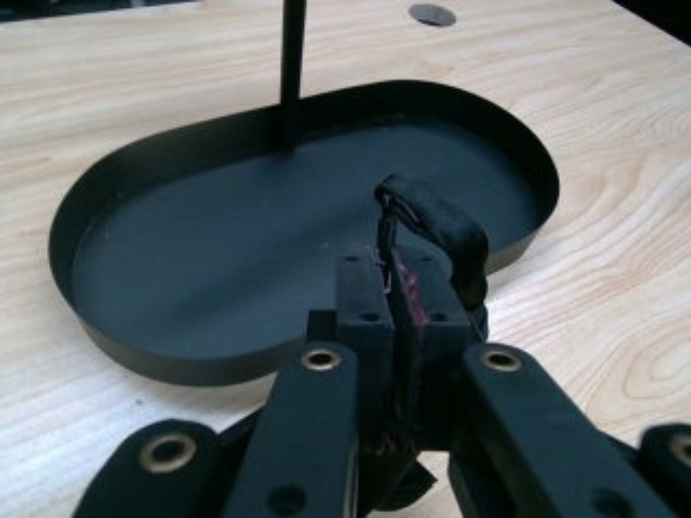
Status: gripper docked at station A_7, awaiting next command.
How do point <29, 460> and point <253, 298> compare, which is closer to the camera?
Point <29, 460> sits closer.

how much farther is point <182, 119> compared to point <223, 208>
I'd say 48mm.

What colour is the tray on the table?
Black or dark grey

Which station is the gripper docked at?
A_7

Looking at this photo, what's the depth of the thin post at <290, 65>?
The camera is 260mm from the thin post at <290, 65>.

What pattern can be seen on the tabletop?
The tabletop has a wood grain pattern.

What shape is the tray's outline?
It is a long oval with rounded ends.

